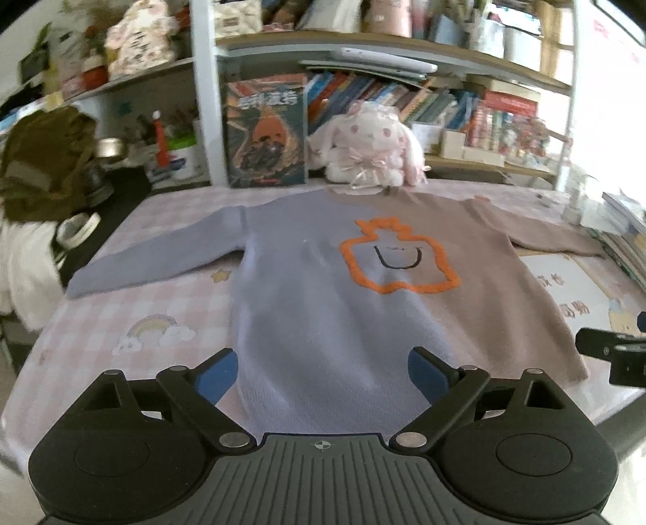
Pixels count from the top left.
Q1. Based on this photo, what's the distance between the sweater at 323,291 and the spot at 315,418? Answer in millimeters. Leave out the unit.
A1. 146

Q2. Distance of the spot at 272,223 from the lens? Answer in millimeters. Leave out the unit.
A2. 441

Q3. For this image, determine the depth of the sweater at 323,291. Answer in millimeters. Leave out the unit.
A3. 323

